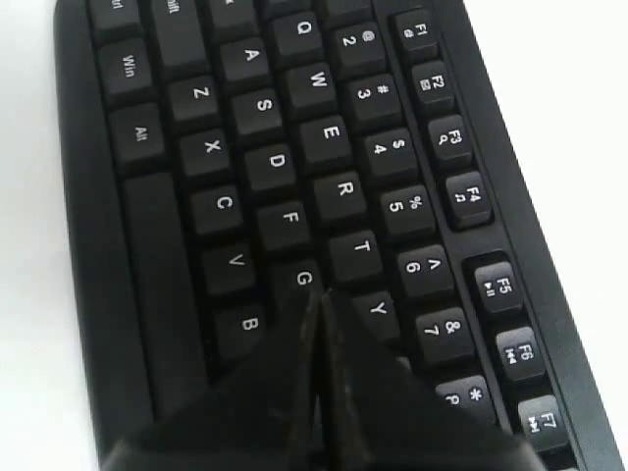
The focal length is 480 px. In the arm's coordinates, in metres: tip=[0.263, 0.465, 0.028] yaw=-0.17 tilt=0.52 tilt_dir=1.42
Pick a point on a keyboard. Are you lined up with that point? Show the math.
Keyboard: pixel (265, 149)
Where the gripper would land: (317, 343)
Error right in the image: about -0.018 m
Error up in the image: about 0.059 m
Image right, in the arm's axes = (cos(yaw), sin(yaw)) = (cos(-0.17), sin(-0.17)) = (0.986, -0.169)
Image up, in the arm's axes = (-sin(yaw), cos(yaw)) = (0.169, 0.986)
Move = error right * image right + error up * image up = -0.018 * (0.986, -0.169) + 0.059 * (0.169, 0.986) = (-0.008, 0.061) m
Goal = tip + move = (0.263, 0.465) + (-0.008, 0.061) = (0.255, 0.526) m
Distance to move = sqrt((-0.008)^2 + 0.061^2) = 0.062 m
Lined up (within 0.02 m)? 0.062 >= 0.02, so no
